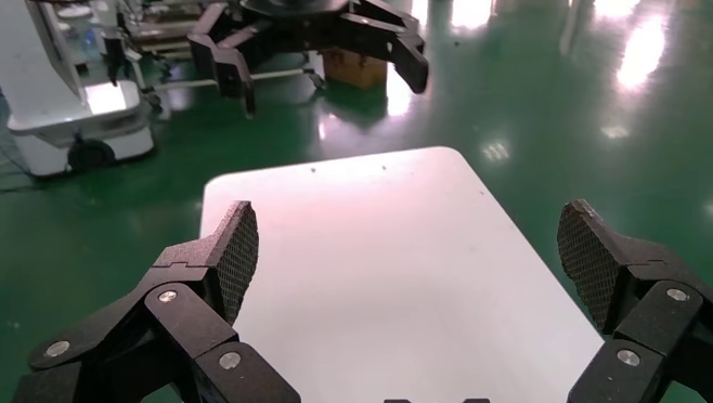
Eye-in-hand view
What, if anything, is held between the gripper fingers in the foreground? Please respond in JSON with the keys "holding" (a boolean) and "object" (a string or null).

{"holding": false, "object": null}

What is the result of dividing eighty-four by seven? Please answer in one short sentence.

Eighty-four divided by seven is twelve.

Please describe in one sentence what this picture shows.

The picture shows a view between two black gripper fingers over an empty white surface with rounded corners, with a glossy green floor and other robotic equipment in the background.

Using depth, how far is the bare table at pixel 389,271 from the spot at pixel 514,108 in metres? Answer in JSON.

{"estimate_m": 2.52}

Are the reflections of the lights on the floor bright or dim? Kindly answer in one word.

Bright

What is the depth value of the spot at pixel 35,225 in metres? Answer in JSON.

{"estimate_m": 2.20}

